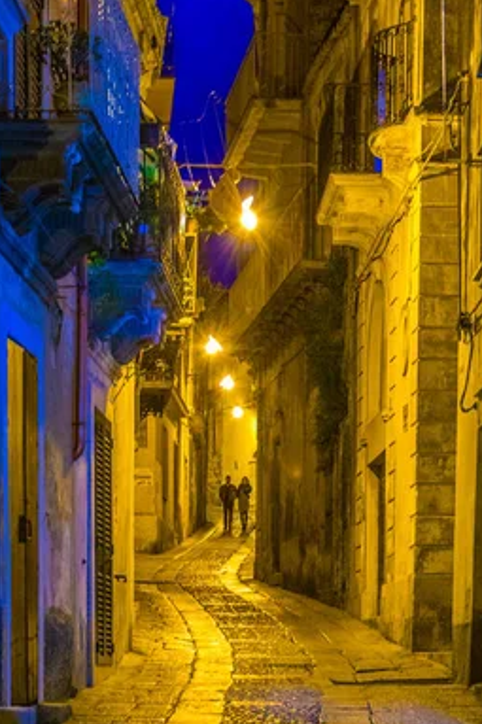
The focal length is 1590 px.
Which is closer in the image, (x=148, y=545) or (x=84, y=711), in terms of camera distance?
(x=84, y=711)

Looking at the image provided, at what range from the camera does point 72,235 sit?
12.5 meters

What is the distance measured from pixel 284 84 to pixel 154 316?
13203 mm

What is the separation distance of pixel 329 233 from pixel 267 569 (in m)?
9.02

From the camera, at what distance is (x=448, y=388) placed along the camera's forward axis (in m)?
16.6

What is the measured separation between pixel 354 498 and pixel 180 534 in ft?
78.9

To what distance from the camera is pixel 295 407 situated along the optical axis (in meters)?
29.3

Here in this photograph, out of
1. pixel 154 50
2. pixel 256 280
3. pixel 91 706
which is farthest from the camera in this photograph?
pixel 256 280

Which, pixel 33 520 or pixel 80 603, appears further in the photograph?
pixel 80 603

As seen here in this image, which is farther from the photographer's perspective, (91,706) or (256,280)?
(256,280)

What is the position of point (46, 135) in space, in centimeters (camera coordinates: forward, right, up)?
(1039, -127, 148)

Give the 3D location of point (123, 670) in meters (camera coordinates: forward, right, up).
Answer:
(16.38, -1.20, -3.14)

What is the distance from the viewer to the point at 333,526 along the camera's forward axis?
80.5 feet

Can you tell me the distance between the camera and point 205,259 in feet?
173

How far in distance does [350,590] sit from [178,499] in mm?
23426

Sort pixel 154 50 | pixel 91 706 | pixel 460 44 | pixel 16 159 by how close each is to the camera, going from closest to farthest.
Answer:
pixel 16 159, pixel 91 706, pixel 460 44, pixel 154 50

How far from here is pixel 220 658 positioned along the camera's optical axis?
1647cm

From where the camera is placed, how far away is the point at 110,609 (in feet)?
55.5

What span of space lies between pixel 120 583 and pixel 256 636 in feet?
6.44

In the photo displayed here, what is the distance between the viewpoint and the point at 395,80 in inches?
698

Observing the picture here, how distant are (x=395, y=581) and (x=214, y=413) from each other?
147ft

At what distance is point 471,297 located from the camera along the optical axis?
14604mm

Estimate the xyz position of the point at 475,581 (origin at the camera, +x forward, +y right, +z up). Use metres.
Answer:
(13.28, 1.95, -1.82)
